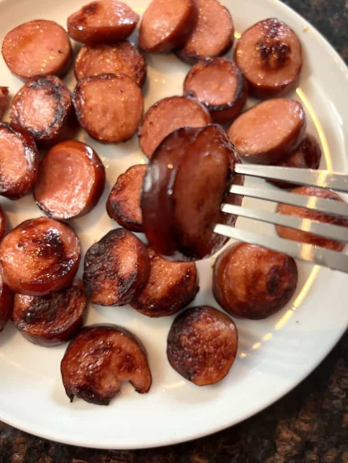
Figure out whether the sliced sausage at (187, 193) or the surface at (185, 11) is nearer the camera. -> The sliced sausage at (187, 193).
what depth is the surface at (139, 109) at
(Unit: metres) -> 0.218 metres.
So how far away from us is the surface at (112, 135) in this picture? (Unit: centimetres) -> 21.4 centimetres.
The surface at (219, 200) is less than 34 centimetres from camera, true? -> Yes.
